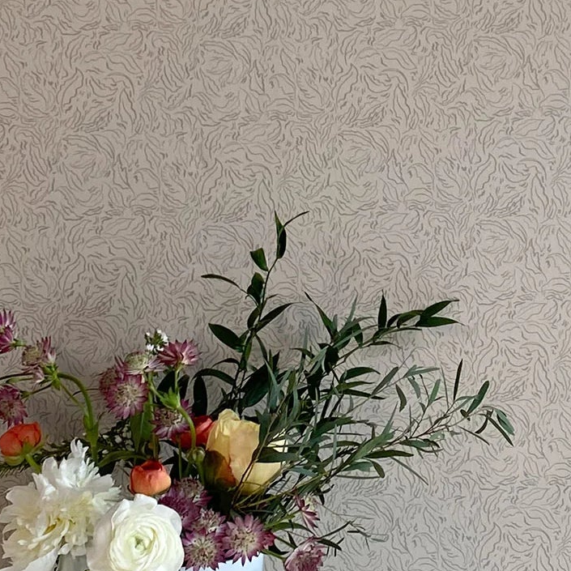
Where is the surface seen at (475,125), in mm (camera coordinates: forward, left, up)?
(1140, -205, 172)

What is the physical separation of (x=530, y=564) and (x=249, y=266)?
45 cm

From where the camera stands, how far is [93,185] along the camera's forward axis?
1195 mm

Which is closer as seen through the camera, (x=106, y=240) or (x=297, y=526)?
(x=297, y=526)

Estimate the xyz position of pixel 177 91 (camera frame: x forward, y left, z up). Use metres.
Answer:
(1.17, 0.12, 0.21)

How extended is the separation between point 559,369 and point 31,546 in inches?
22.1

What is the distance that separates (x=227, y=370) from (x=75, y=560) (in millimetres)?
285

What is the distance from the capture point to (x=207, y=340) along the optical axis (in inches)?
46.7

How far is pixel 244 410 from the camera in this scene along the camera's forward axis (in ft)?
3.65

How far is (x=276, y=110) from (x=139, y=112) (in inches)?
5.8

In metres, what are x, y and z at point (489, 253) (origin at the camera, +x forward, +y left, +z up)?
(1.15, -0.22, 0.03)

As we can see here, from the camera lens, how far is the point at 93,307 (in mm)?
1200

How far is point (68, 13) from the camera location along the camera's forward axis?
1184 mm

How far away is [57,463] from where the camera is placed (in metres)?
1.00

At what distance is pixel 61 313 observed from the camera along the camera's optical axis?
1207 mm

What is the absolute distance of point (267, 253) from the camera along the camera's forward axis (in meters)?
1.17

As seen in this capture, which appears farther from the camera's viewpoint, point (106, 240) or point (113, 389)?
point (106, 240)

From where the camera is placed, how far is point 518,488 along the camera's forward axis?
116 cm

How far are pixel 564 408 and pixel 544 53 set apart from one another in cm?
39

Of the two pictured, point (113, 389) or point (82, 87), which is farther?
point (82, 87)

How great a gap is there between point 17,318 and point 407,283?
426 mm
